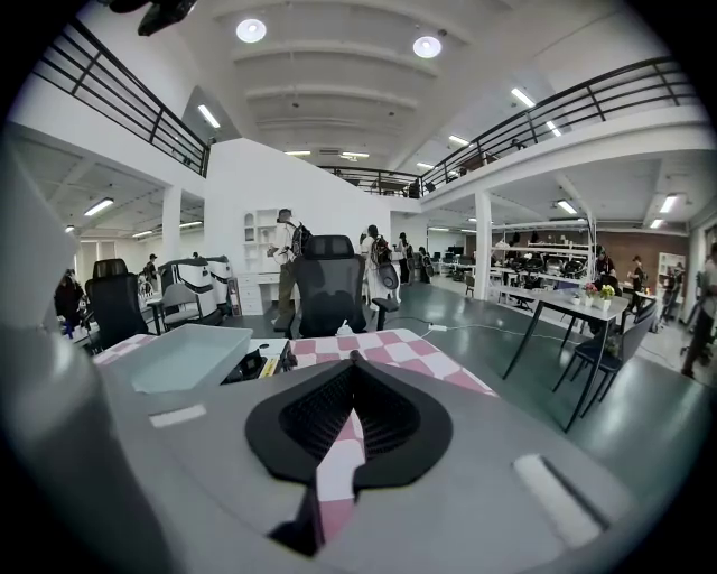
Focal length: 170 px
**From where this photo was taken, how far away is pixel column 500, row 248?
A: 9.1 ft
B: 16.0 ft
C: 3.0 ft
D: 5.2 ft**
A

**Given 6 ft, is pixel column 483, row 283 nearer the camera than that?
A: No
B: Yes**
A

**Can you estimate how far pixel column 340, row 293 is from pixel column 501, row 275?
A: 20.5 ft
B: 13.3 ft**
B

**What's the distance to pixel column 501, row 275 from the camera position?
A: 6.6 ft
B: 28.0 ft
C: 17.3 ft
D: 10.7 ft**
D

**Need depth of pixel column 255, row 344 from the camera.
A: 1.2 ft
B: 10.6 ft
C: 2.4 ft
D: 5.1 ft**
A

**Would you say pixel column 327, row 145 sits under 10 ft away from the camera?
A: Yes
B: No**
B

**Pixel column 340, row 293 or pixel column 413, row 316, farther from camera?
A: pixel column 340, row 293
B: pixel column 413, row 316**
B

